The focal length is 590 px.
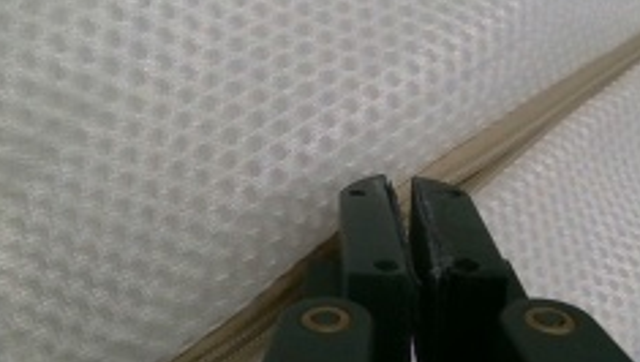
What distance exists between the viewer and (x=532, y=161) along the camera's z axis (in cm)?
17.7

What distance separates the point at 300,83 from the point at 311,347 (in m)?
0.074

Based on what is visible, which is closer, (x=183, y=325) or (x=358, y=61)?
(x=183, y=325)

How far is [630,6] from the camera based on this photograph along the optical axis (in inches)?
8.33

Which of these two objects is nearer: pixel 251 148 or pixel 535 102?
pixel 251 148

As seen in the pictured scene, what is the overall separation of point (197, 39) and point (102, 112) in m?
0.027

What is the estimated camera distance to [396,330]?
8.1 cm

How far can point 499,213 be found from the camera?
0.542ft

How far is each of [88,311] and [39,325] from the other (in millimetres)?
19

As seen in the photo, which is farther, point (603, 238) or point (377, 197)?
point (603, 238)

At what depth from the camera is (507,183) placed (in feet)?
0.558

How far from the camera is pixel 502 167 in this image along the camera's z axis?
0.561 ft

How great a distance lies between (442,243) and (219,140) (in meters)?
0.050

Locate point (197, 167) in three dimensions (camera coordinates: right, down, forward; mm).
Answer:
(-23, -2, 112)

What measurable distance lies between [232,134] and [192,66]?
0.051ft

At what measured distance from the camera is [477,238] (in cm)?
8.9

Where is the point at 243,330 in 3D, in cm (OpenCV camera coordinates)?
(-1.5, 2.9, 11.4)

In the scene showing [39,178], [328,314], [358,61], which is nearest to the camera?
[328,314]

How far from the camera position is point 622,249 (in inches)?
7.14

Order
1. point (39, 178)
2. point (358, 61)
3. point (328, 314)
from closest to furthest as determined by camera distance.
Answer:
point (328, 314)
point (39, 178)
point (358, 61)

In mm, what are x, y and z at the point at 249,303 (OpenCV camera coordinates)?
(-14, 24, 116)

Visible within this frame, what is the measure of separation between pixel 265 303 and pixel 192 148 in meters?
0.034

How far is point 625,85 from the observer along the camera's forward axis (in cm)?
20.7
